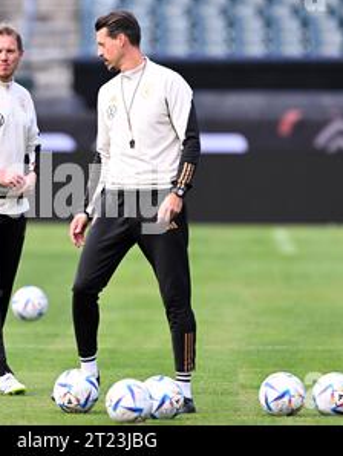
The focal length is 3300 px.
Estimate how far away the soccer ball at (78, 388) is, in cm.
1984.4
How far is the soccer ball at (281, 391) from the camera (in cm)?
1946.9
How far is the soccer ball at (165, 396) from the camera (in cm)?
1932.8
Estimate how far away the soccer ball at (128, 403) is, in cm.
1894.5
